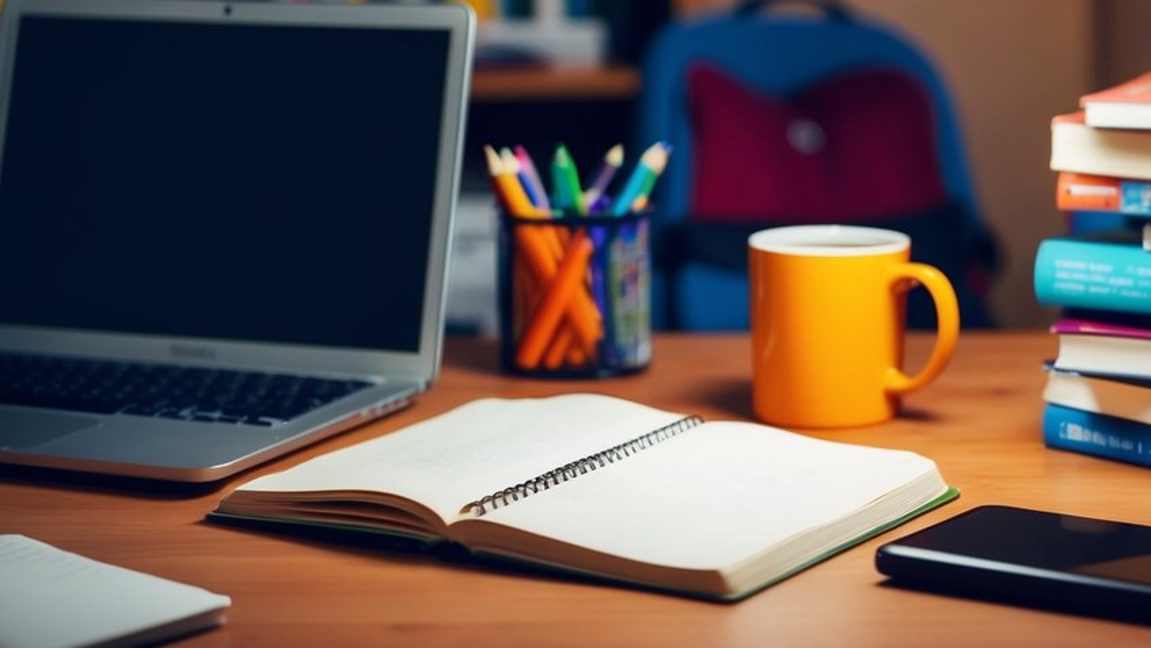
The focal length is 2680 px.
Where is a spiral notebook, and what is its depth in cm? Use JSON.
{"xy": [606, 492], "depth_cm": 113.0}
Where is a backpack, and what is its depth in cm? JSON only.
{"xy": [798, 150], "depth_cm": 212.5}
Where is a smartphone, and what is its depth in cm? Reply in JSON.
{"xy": [1082, 565], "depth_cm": 104.7}
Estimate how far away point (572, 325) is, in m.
1.375
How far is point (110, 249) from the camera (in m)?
1.367
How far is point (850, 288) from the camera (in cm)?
127.2
